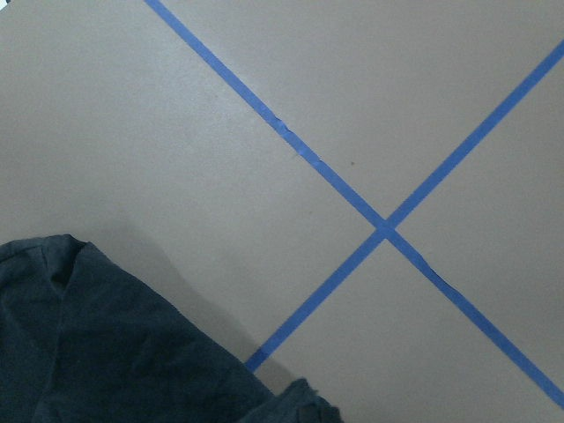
1. How far away from the viewer does the spot at pixel (29, 329) sit? Tell me briefly.
The spot at pixel (29, 329) sits about 326 millimeters away.
2. Tell me the distance between the camera and the spot at pixel (541, 268). Tell me briefly.
Around 318 millimeters.
3. How far back from the lens is the spot at pixel (371, 346)? Tell me briefly.
314 millimeters from the camera.
